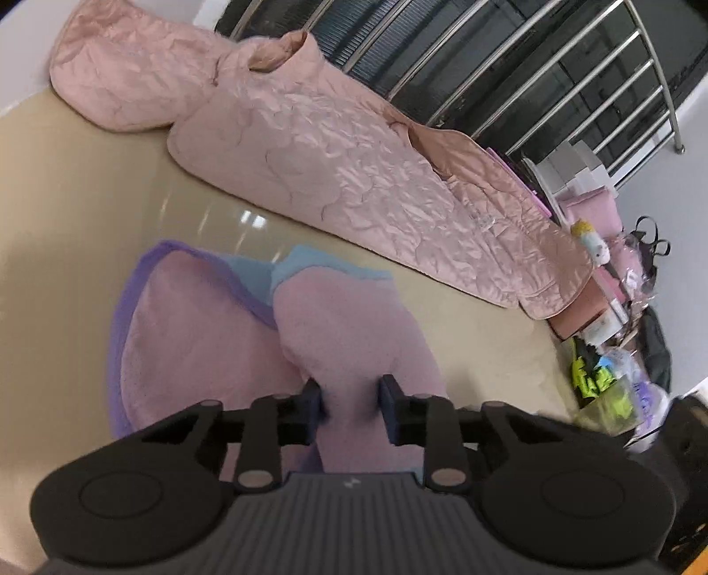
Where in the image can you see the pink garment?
[354,336]

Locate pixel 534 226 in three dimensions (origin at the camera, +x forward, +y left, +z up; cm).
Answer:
(65.5, -41.0, 16.9)

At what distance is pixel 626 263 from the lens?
0.683 meters

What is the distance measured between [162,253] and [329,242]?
148mm

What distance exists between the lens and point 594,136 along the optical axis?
0.808 meters

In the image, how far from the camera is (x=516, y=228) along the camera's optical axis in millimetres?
673

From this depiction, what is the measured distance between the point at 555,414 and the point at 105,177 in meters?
0.553

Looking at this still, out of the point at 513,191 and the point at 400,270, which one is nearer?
the point at 400,270

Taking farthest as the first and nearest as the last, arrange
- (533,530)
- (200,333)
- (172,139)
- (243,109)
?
(243,109), (172,139), (200,333), (533,530)

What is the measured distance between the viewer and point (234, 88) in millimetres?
298

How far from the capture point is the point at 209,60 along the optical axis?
35.5 centimetres

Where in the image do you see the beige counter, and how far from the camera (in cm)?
[89,199], 15.6 cm

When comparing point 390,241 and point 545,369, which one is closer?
point 390,241

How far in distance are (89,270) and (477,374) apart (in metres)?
0.327

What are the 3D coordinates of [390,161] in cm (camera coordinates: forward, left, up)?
(51.8, -6.2, 23.3)

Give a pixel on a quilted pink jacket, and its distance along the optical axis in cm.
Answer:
(354,146), 46.0 cm

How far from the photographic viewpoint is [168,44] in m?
0.317

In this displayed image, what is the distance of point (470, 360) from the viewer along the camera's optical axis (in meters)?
0.311

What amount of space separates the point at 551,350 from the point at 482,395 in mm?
320

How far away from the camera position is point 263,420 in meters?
0.084
